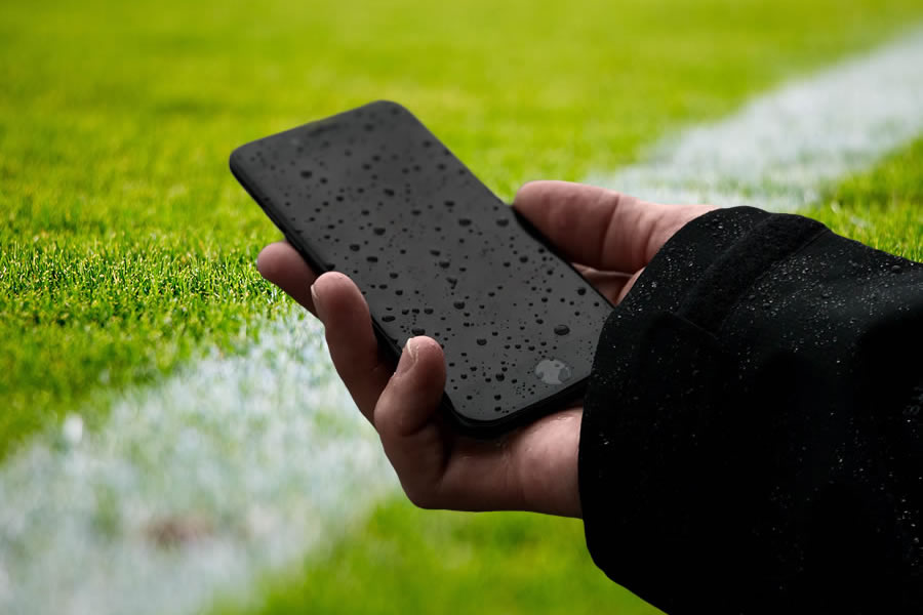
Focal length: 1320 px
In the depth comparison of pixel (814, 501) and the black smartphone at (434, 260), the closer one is pixel (814, 501).
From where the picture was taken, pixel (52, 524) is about 318 millimeters away.
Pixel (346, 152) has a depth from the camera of 444 millimeters.
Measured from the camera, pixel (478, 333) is 390 millimeters away.
